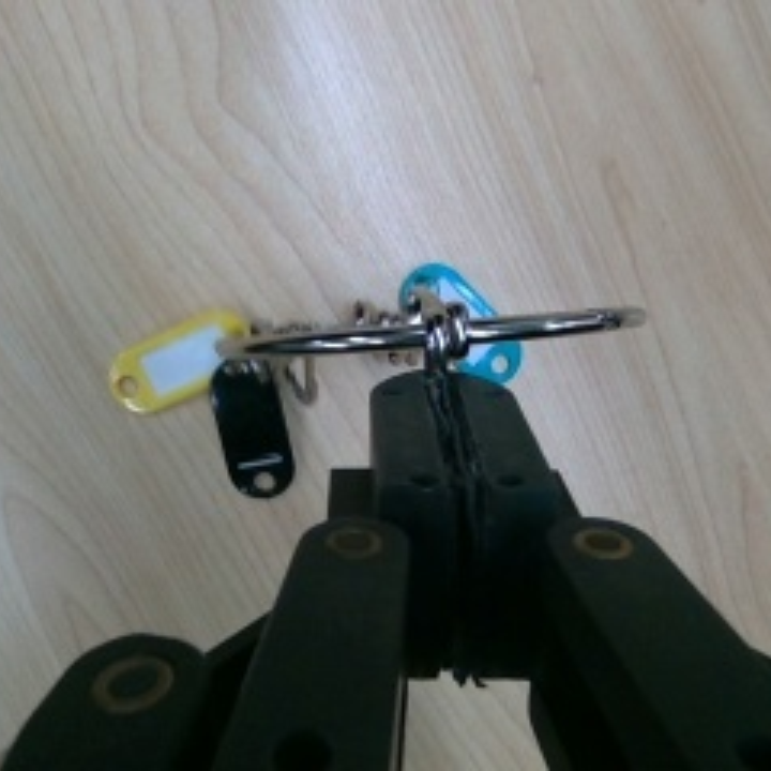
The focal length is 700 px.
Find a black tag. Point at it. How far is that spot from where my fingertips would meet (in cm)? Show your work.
Where the fingertips would meet: pixel (430, 425), depth ~ 11.2 cm
Black tag: pixel (252, 425), depth ~ 21.7 cm
Ahead = object depth - fingertip depth = 21.7 - 11.2 = 10.5 cm
Right of the fingertips ~ -4.7 cm
Down from the fingertips ~ 0.6 cm
Straight-line distance = sqrt(ahead**2 + right**2 + down**2) = sqrt(10.5**2 + (-4.7)**2 + 0.6**2) = 11.5 cm
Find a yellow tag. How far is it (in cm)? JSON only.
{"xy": [175, 364], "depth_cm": 22.0}
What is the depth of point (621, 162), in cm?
23.3
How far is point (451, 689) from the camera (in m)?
0.241
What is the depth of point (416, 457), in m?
0.085
